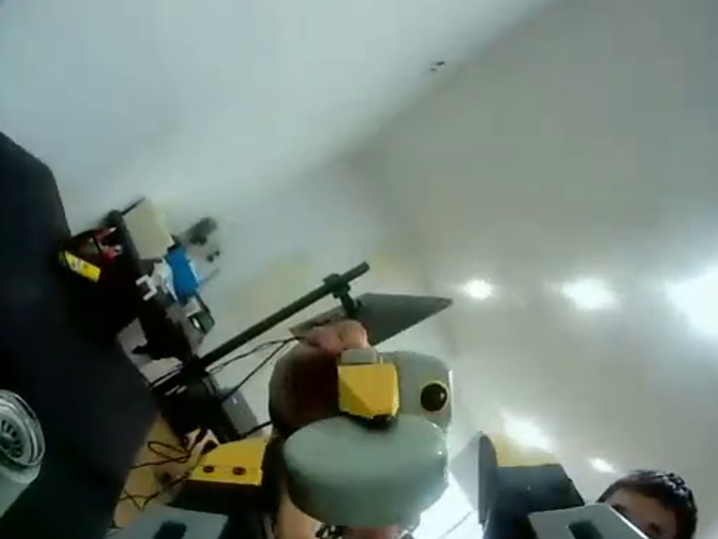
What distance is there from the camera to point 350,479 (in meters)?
0.08

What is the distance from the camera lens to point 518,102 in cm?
130.7

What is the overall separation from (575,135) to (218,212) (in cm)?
226.7

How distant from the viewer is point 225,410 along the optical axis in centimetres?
67.5

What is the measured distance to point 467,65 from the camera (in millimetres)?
1424

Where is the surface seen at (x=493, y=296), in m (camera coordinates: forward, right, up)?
(2.203, 1.015, -0.194)

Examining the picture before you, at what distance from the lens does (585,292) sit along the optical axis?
1.48 meters

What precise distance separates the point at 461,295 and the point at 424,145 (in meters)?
1.26

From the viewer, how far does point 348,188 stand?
8.514 feet

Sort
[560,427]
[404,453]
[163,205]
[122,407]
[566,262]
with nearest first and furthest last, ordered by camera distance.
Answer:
[404,453], [122,407], [163,205], [566,262], [560,427]

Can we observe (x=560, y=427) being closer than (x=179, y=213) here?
No

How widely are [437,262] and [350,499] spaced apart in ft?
8.53

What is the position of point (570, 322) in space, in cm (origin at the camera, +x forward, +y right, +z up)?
(166.2, 136.2, -31.1)

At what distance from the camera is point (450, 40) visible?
105.3cm

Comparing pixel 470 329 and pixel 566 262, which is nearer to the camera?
pixel 566 262

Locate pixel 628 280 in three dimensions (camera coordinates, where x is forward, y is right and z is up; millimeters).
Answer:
(1190, 1406, -16)

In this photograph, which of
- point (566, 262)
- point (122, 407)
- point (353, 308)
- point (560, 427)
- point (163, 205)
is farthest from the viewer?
point (560, 427)

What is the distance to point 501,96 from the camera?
1.37m

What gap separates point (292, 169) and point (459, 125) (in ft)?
3.87

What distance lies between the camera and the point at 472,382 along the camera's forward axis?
2.99m

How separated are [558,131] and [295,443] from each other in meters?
1.67

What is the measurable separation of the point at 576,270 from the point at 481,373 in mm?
1659
